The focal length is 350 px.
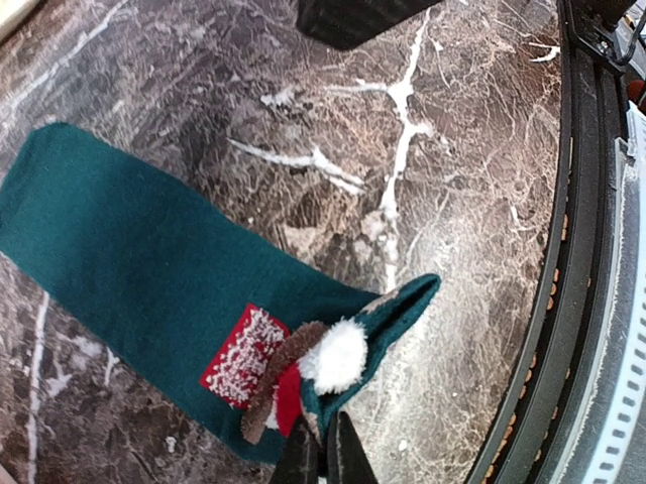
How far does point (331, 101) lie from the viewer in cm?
17.8

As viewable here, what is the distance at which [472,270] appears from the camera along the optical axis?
0.16m

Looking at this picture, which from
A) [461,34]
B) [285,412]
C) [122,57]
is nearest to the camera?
[285,412]

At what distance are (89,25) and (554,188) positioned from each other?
1.125 ft

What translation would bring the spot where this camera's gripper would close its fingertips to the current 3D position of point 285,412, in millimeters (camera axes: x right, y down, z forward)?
(-11, -1, 5)

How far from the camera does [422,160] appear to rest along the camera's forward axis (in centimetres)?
17.3

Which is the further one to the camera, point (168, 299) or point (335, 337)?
point (168, 299)

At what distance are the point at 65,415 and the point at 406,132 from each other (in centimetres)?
23.1

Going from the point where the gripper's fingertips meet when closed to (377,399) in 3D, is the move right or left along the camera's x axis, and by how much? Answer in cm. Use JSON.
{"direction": "right", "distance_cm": 2.6}

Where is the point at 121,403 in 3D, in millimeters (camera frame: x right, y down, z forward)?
(-89, 74, 132)

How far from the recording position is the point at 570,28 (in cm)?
22.1

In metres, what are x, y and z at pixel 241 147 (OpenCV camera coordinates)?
(-0.037, -0.048, 0.167)

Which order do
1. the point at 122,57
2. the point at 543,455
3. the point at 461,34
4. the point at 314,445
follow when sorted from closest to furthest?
the point at 314,445 < the point at 543,455 < the point at 122,57 < the point at 461,34

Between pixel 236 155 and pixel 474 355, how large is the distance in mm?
152

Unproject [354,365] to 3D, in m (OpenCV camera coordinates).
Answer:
(0.011, 0.032, 0.088)

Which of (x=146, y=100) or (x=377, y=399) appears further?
(x=146, y=100)

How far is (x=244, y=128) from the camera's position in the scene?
6.69 inches

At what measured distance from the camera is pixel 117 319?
0.457ft

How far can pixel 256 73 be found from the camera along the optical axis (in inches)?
7.07

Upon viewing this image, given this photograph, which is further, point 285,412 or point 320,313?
point 320,313

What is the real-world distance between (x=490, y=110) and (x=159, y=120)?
0.20 metres

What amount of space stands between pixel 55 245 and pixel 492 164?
0.24 metres

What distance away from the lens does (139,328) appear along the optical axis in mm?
138

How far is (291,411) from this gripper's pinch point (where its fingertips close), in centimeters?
1.0

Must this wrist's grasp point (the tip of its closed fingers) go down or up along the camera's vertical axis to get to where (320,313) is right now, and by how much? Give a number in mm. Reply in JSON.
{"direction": "up", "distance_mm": 22}

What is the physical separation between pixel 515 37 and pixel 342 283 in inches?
9.53

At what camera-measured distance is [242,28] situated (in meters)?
0.19
